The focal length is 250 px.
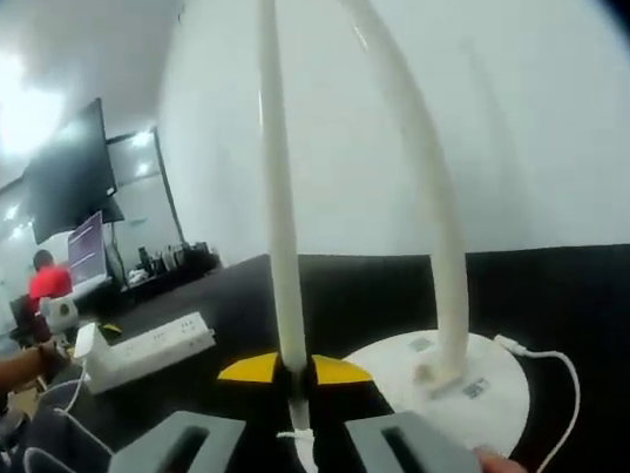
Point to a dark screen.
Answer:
(69, 175)

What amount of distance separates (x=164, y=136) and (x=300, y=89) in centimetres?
195.1

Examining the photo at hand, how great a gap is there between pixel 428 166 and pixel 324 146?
43.9cm

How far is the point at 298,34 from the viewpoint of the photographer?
422 mm

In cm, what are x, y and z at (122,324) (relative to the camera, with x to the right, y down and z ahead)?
(-48.5, 22.2, 46.0)

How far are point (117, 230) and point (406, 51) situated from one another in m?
2.73

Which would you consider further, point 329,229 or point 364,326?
point 329,229

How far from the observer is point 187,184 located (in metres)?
1.57

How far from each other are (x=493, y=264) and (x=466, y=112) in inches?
8.29

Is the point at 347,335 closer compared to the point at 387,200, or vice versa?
the point at 347,335

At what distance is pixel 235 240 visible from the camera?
3.610 ft

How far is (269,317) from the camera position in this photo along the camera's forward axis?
1.093 ft

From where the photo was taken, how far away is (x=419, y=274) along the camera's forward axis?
0.33 metres

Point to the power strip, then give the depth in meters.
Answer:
[148,352], 0.228 meters

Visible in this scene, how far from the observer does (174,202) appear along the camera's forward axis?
225.3cm

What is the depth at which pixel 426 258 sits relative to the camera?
38.4 cm

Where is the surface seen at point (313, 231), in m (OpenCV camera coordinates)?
(-0.003, -0.012, 0.634)

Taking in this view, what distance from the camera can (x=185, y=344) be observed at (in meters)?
0.25

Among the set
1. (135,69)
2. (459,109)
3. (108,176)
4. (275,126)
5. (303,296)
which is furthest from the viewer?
(135,69)
